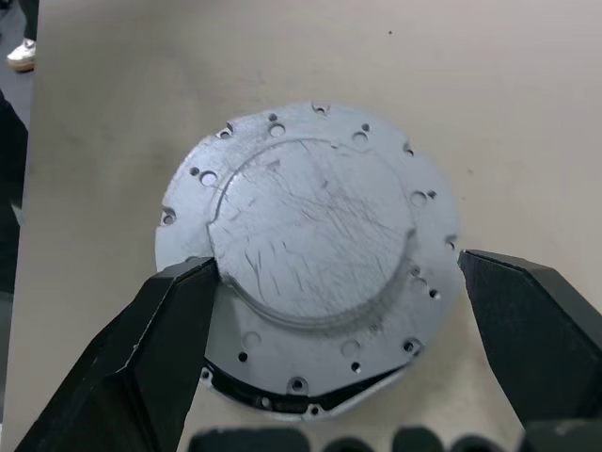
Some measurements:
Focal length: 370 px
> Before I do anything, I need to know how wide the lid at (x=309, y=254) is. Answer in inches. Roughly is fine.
3 inches
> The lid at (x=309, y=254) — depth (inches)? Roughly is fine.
4 inches
